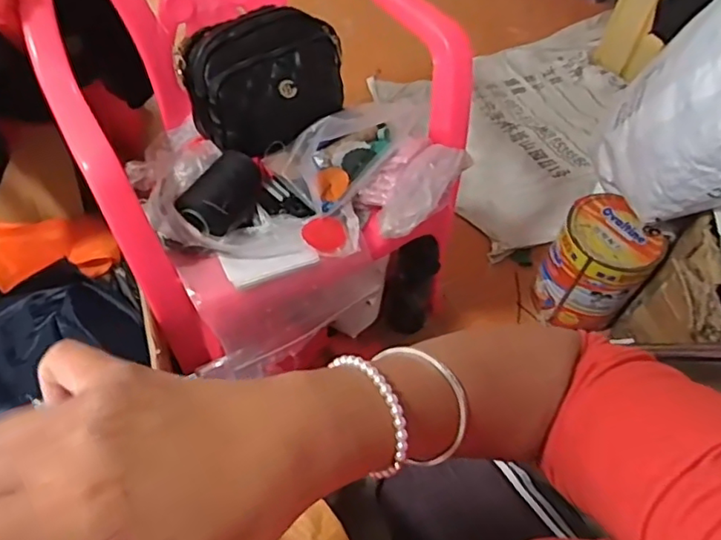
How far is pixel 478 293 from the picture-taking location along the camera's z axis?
1.082 metres

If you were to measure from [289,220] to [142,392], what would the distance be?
529 millimetres

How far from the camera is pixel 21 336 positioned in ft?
2.972

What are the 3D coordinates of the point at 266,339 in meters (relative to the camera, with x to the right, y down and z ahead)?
(-0.117, 0.087, 0.728)

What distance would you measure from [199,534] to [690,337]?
0.803m

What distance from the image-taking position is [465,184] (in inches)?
47.97

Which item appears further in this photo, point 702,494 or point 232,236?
point 232,236

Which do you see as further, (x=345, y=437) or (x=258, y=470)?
(x=345, y=437)

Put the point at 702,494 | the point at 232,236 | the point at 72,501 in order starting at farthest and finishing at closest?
the point at 232,236
the point at 702,494
the point at 72,501

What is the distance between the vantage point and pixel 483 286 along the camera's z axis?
42.73 inches

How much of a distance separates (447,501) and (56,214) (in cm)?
85.8

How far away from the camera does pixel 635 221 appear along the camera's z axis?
2.947 feet

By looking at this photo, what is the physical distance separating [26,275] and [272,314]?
1.695 feet

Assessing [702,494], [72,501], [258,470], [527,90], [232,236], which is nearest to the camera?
[72,501]

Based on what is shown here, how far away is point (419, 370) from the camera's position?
0.904 ft

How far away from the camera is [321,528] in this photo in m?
0.390

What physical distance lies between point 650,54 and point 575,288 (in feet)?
2.059

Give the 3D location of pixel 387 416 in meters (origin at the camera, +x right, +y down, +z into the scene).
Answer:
(0.011, 0.061, 0.246)

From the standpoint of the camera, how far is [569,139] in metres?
1.240

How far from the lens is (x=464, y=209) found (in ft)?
3.833

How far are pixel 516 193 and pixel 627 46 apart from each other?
0.456 metres

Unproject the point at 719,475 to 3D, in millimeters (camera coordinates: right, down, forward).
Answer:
(135, 77, 226)

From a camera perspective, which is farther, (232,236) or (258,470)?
(232,236)
